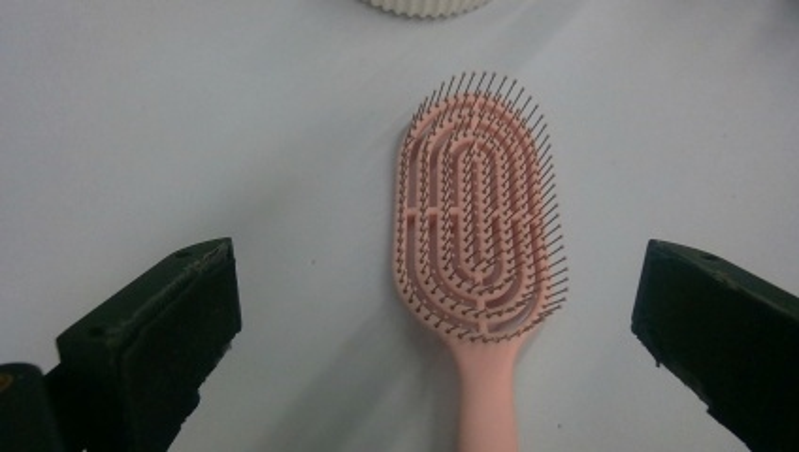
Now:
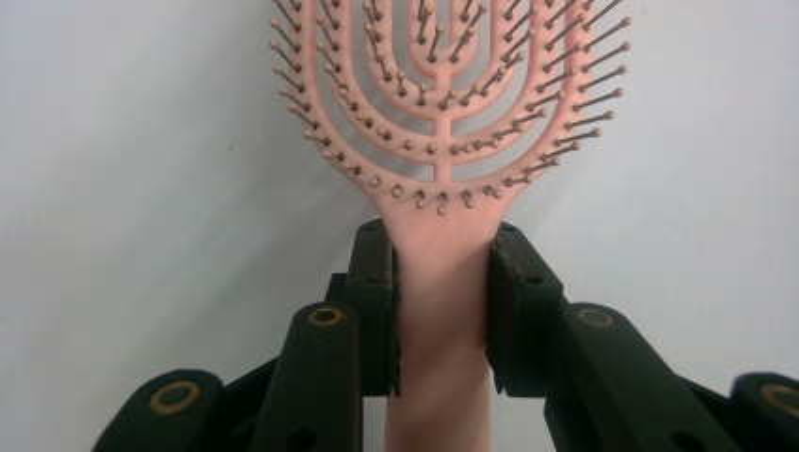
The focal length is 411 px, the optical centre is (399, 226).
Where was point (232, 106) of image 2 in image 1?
[316, 230]
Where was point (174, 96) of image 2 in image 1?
[273, 222]
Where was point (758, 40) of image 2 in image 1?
[700, 183]
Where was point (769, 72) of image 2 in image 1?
[714, 206]
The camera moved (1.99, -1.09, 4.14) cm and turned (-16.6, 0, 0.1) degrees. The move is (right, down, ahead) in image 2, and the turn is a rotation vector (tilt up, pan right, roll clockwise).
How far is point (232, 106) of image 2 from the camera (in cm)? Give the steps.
Same point in image 1: (316, 230)
Lens distortion: small
With the camera's turn undone = (316, 230) rotated by (16.6, 0, -0.1) degrees = (313, 108)
Disparity in x = 313 - 232 = 81 px
Pixels from centre = 313 - 399 = -86 px
Depth = (focal length * move right - pixels from centre * move ahead) / disparity = (411 * 1.99 - (-86) * 4.14) / 81 = (817.89 - (-356.04)) / 81 = 1173.93 / 81 = 14.5 cm
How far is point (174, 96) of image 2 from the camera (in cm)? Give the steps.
Same point in image 1: (273, 222)
Lens distortion: small
With the camera's turn undone = (273, 222) rotated by (16.6, 0, -0.1) degrees = (267, 99)
Disparity in x = 267 - 174 = 93 px
Pixels from centre = 267 - 399 = -132 px
Depth = (focal length * move right - pixels from centre * move ahead) / disparity = (411 * 1.99 - (-132) * 4.14) / 93 = (817.89 - (-546.48)) / 93 = 1364.37 / 93 = 14.7 cm
